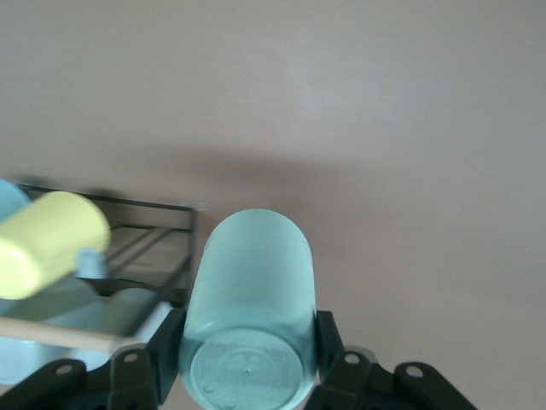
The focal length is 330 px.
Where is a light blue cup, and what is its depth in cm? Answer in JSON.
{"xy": [247, 358], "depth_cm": 12.8}
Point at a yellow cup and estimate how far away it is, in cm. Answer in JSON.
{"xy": [43, 238], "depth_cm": 26.8}
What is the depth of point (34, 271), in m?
0.26
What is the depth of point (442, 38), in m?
0.34
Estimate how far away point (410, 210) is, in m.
0.39
